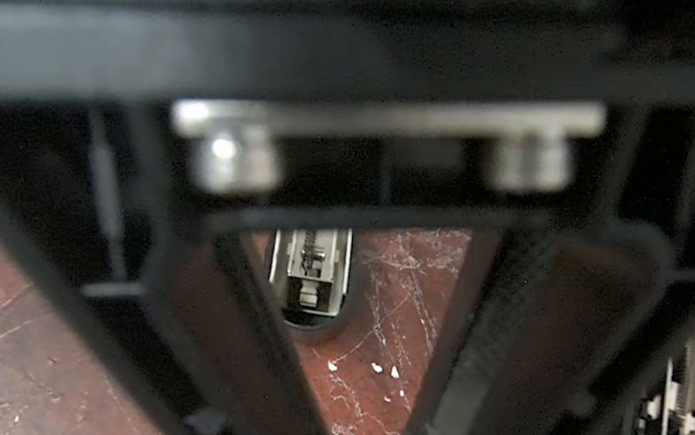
* **distance camera to the spot at column 514, row 379:** 6.1 cm.
* **real distance the spot at column 65, row 374 to the spot at column 1, row 228:** 15.9 cm.
* **the spot at column 647, row 417 z distance from camera:** 16.4 cm.
* **the spot at column 1, row 228 z distance from camera:** 4.1 cm.
